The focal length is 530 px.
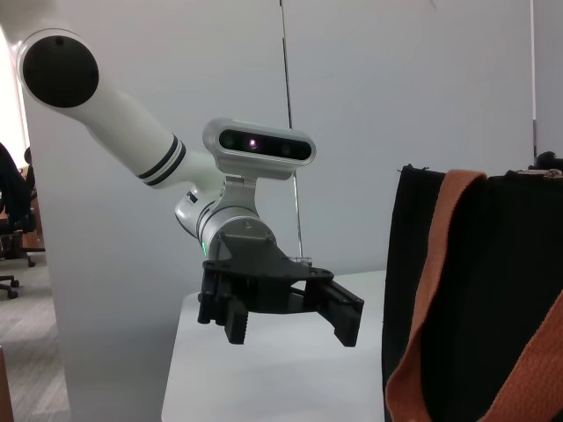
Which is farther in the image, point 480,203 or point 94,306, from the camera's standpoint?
point 94,306

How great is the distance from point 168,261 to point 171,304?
0.069 m

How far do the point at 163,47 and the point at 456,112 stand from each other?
47.4 cm

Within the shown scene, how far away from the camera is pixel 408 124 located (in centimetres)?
86.5

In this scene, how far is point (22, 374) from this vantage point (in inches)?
89.30

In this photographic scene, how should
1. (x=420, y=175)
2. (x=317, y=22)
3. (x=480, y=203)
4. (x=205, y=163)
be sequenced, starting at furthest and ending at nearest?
1. (x=317, y=22)
2. (x=205, y=163)
3. (x=420, y=175)
4. (x=480, y=203)

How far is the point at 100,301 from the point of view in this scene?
2.726 feet

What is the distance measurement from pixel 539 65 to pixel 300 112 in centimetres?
40.0

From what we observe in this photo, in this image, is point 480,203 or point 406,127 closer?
point 480,203

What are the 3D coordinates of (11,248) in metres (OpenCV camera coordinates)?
(-2.298, 0.301, 4.486)

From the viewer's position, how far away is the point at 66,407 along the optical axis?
1.966 meters

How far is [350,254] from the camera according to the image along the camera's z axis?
0.876 metres

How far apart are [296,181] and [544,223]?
1.988 feet

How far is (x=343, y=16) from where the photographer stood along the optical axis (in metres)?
0.832

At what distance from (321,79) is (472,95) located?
0.825ft

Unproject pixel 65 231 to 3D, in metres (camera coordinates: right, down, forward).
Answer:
(-0.336, 0.029, 0.813)

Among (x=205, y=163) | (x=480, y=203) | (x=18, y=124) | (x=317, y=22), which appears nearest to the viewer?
(x=480, y=203)

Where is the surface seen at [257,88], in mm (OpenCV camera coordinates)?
(-47, -192, 827)

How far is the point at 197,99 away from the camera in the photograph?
2.680 ft

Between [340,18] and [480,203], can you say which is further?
[340,18]

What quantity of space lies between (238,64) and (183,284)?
13.93 inches

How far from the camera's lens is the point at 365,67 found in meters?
0.846

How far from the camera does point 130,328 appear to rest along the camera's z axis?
841mm
